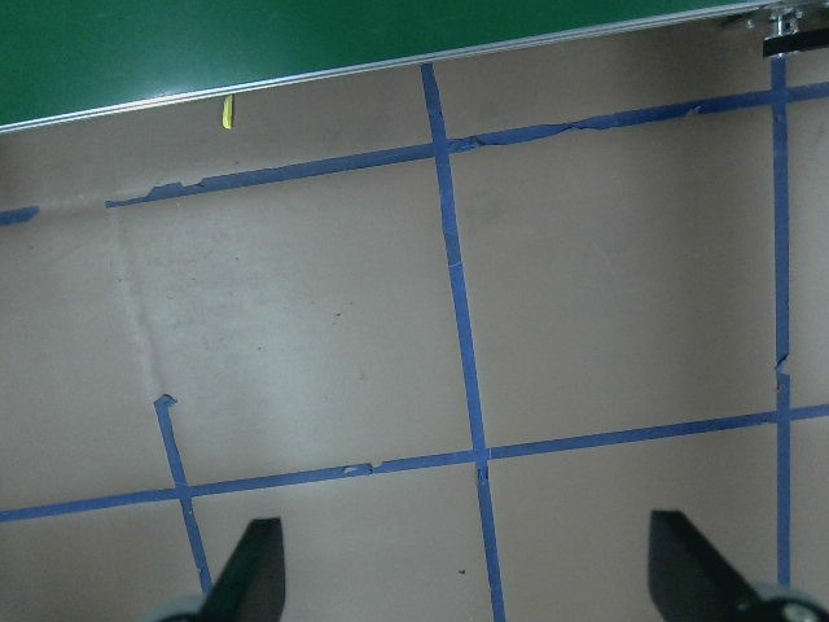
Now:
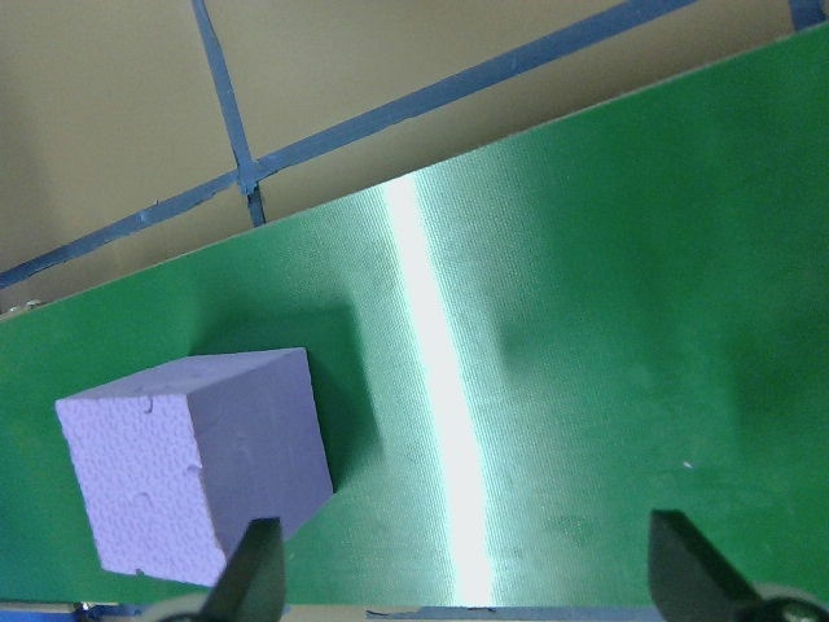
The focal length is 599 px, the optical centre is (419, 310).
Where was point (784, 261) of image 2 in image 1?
out of view
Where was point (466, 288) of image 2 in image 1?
out of view
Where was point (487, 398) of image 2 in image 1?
out of view
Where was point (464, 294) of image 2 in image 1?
out of view
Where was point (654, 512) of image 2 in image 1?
on the gripper
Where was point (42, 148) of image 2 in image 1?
out of view
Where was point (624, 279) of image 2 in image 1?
out of view
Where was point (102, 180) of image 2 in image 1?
out of view
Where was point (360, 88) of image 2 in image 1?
out of view
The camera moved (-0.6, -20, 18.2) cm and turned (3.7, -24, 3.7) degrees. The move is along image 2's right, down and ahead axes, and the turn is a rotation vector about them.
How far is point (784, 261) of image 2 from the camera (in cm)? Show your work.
Match in image 1: out of view, so can't triangulate
Depth ≈ 15.9 cm
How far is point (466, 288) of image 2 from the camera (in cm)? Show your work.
Match in image 1: out of view, so can't triangulate
Depth ≈ 19.5 cm
